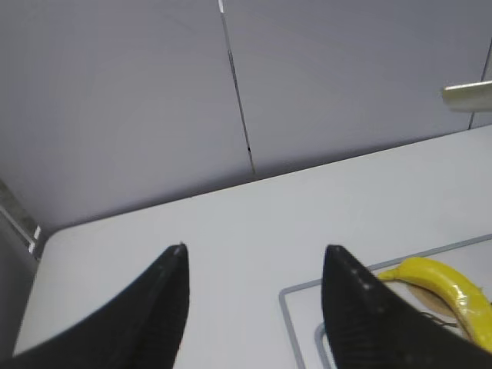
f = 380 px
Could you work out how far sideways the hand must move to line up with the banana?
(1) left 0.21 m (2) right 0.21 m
2
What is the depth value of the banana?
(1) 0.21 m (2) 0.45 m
2
